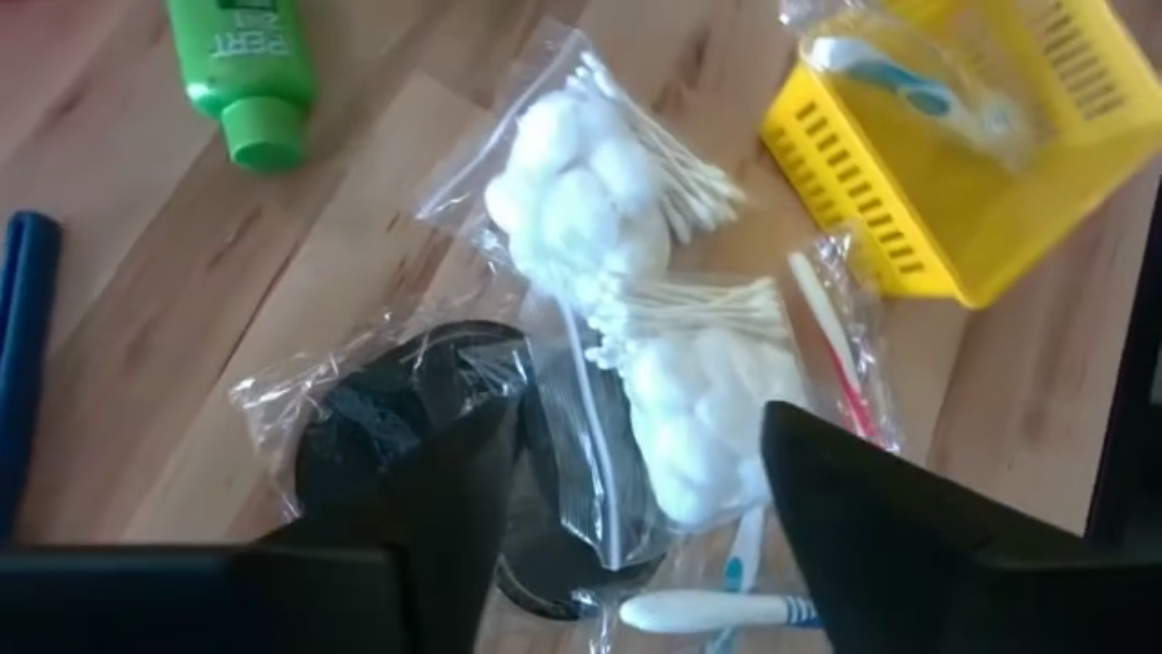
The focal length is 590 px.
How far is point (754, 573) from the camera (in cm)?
21.5
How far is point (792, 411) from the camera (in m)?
0.10
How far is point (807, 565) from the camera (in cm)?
8.9
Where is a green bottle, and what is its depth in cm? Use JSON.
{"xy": [244, 57], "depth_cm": 18.1}
